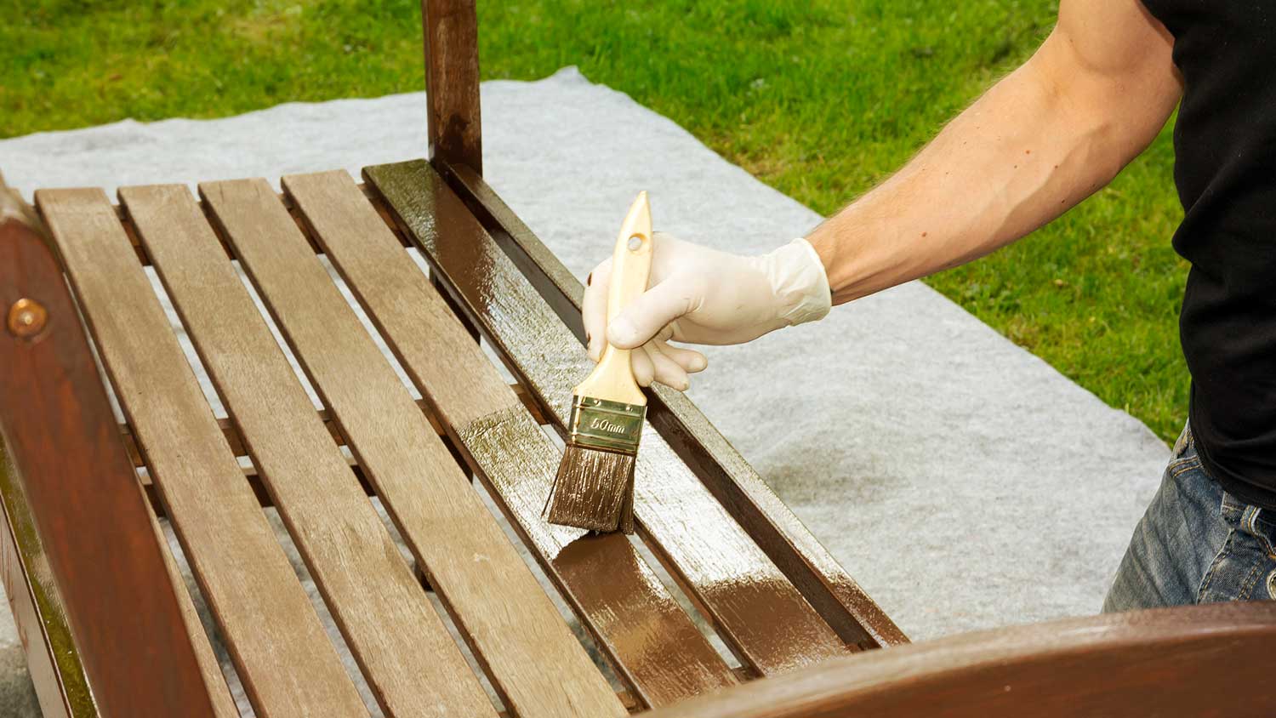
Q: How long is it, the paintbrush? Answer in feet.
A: 0.8 ft
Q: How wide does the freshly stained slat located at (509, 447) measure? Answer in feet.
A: 0.2 ft
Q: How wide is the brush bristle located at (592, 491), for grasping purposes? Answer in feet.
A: 0.2 ft
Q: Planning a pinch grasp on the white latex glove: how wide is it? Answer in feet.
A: 0.3 ft
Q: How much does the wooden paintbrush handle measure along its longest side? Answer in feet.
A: 0.5 ft
